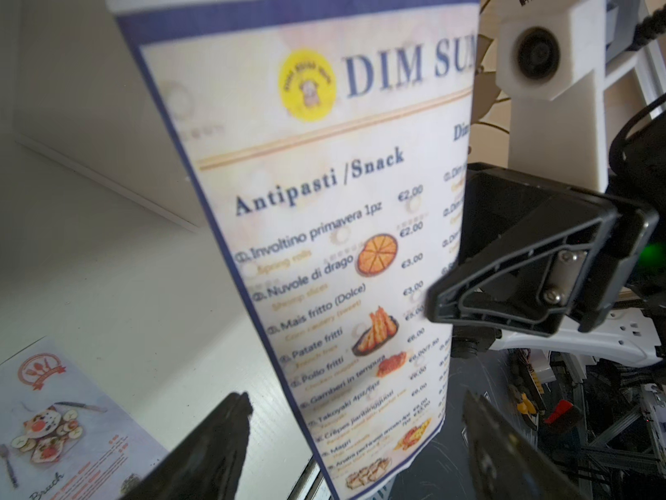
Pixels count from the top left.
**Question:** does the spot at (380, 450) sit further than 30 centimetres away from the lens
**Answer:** No.

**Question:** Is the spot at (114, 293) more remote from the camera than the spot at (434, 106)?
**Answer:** Yes.

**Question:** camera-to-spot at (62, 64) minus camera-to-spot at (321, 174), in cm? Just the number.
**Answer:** 21

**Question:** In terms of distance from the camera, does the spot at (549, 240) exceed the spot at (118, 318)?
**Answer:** No.

